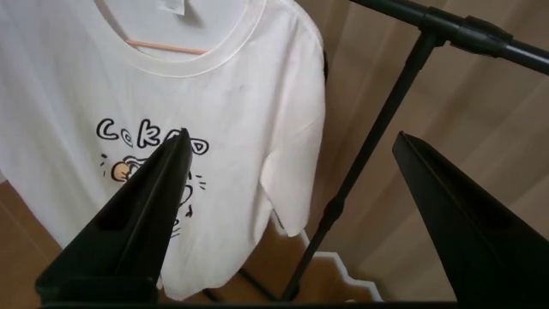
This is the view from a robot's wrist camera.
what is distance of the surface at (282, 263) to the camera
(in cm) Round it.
About 118 centimeters.
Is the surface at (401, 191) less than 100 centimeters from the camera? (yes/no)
Yes.
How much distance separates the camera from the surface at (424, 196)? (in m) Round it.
About 0.13 meters.
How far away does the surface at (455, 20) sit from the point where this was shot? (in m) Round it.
About 0.29 meters.
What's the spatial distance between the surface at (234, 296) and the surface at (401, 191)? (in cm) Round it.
About 72 centimeters.
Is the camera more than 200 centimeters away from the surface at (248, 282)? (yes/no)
No.
